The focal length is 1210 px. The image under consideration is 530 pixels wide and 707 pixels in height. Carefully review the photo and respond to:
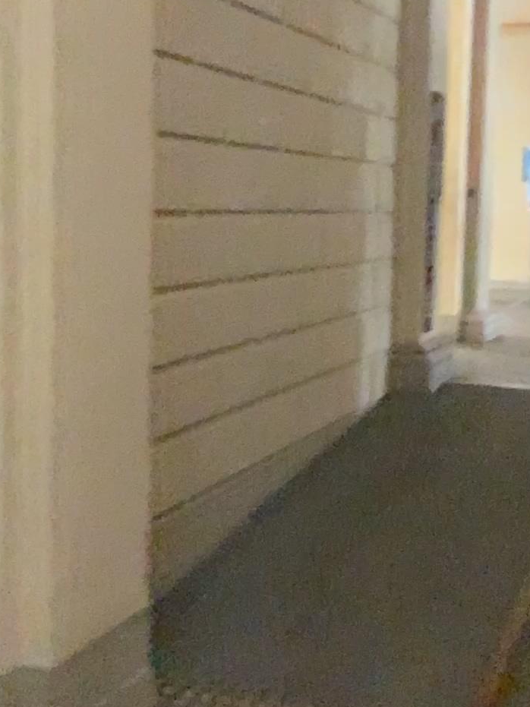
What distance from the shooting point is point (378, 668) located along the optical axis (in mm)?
3883

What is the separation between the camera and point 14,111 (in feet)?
9.47

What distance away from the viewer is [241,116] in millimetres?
4844

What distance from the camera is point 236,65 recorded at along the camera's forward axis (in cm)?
477

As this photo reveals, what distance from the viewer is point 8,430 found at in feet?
9.78

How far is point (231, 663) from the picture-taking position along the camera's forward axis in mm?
3902

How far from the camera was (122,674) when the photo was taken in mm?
3456

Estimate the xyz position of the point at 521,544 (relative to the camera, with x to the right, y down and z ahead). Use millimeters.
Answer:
(1054, 781, 5021)

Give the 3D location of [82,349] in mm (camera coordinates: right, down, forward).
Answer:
(-478, -10, 3160)

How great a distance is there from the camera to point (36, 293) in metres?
2.98

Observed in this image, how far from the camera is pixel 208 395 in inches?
186
